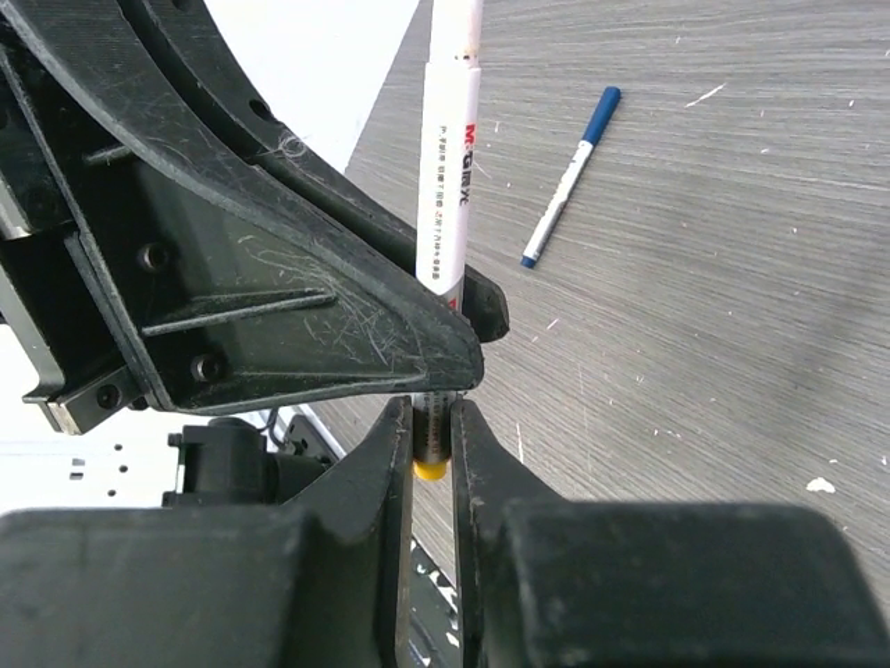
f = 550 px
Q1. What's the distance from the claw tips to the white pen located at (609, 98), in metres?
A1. 0.329 metres

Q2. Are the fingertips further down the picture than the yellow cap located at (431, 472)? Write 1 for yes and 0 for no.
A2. 0

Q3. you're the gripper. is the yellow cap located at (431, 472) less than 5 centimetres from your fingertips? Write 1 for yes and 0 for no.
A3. 1

